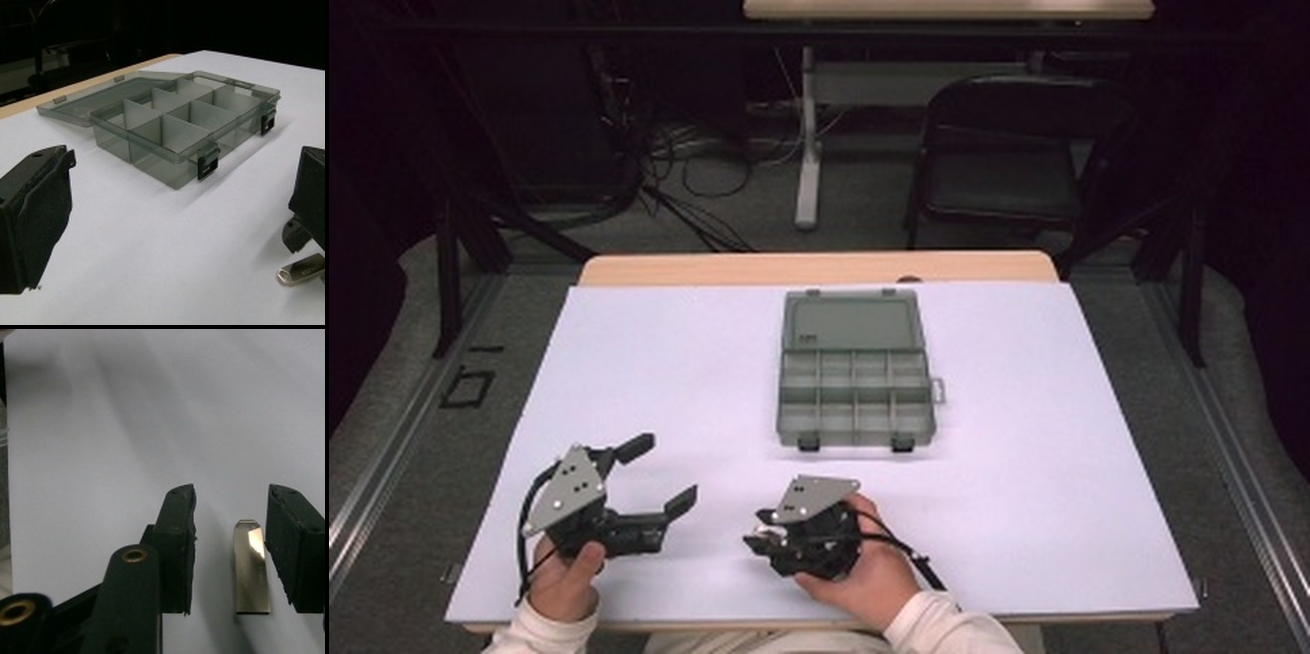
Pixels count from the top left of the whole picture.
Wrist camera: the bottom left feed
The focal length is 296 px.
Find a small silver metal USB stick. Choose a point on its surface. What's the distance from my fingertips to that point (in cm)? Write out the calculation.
Where the fingertips would meet: pixel (230, 508), depth ≈ 11.2 cm
Small silver metal USB stick: pixel (251, 566), depth ≈ 11.6 cm
Ahead = object depth - fingertip depth = 11.6 - 11.2 = 0.4 cm
Right of the fingertips ≈ 0.9 cm
Down from the fingertips ≈ 2.3 cm
Straight-line distance = sqrt(ahead^2 + right^2 + down^2) = sqrt(0.4^2 + 0.9^2 + 2.3^2) = 2.5 cm
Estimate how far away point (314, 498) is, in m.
0.14
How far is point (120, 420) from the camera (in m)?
0.18
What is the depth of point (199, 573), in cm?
11.8
